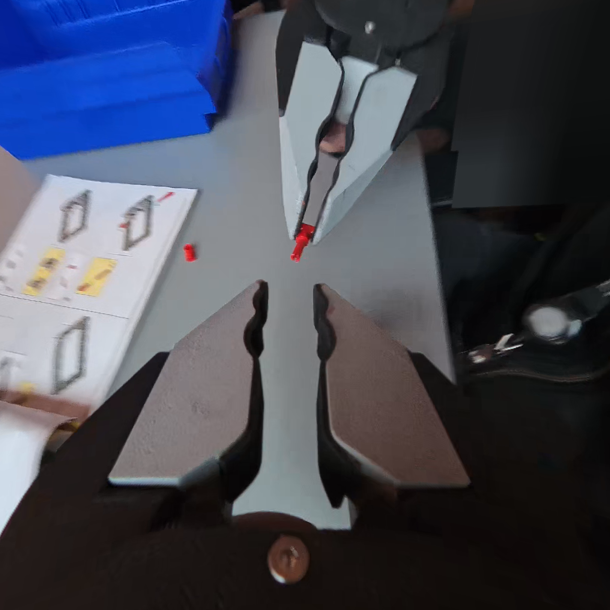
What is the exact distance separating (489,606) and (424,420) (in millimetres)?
34

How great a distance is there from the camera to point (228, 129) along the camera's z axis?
0.403m

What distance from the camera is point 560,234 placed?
301 millimetres

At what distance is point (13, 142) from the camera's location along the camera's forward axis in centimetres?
41.2

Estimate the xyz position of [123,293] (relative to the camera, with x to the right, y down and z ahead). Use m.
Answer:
(-0.172, -0.011, 0.316)

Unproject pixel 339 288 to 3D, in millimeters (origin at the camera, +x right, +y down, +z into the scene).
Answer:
(28, -13, 292)

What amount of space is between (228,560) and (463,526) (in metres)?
0.038

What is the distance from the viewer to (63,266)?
13.49 inches

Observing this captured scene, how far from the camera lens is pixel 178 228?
0.341 metres

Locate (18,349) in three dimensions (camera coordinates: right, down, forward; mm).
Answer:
(-265, 41, 305)

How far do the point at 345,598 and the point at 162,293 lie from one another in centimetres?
30.8

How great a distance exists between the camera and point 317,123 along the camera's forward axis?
18.8 centimetres

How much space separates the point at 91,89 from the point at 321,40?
11.37 inches

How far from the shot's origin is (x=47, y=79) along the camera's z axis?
13.30 inches

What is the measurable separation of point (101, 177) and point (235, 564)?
45.9cm

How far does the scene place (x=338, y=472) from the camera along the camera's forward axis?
7.2 centimetres

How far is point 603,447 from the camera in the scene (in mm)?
204
